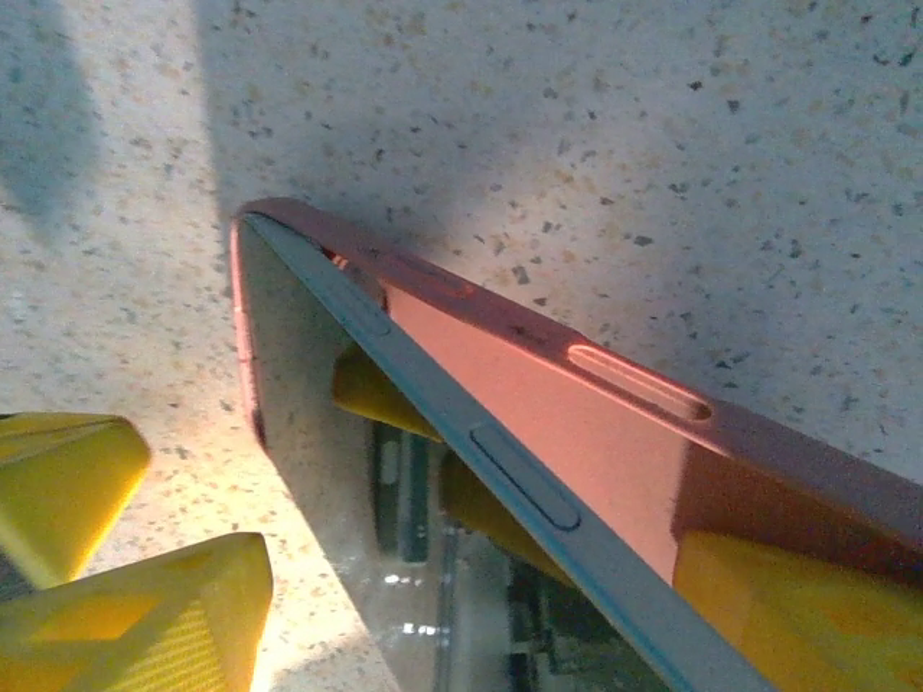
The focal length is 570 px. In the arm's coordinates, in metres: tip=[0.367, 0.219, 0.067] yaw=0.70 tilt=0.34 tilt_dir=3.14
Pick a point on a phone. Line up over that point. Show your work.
Phone: at (491, 462)
Where the gripper would land: (527, 436)
Error right in the picture ~ 0.007 m (as if seen from straight overhead; perspective puts the point's pixel left of the landing spot)
Error up in the picture ~ 0.025 m (as if seen from straight overhead; perspective puts the point's pixel below the landing spot)
Picture right, in the arm's axes = (cos(yaw), sin(yaw)) = (cos(0.70), sin(0.70)) = (0.765, 0.644)
Picture up, in the arm's axes = (-sin(yaw), cos(yaw)) = (-0.644, 0.765)
Move = error right * picture right + error up * picture up = 0.007 * (0.765, 0.644) + 0.025 * (-0.644, 0.765) = (-0.011, 0.024) m
Target = tip + move = (0.367, 0.219) + (-0.011, 0.024) = (0.356, 0.243) m
Distance to move = sqrt((-0.011)**2 + 0.024**2) = 0.026 m
Lined up already (within 0.02 m)? 0.026 >= 0.02, so no
